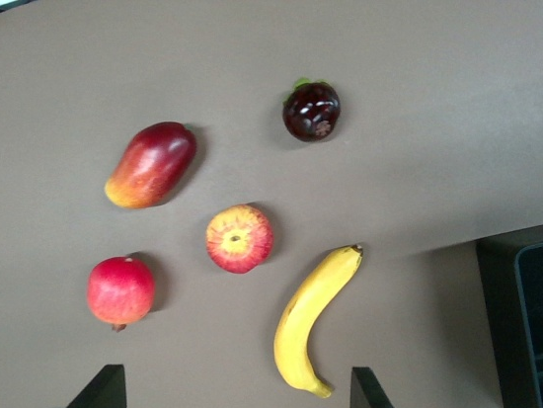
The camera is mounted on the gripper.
Which way to the small dark purple fruit at (312, 108) from the tool tip, left or right?
A: left B: right
B
Tell me the along-axis distance from the gripper's tips to the banana at (323, 284).
A: 17.9 inches B: 10.2 inches
B
Which way must you shift to be aligned with the plain red crowned fruit at (121, 284): left or right?
A: left B: right
A
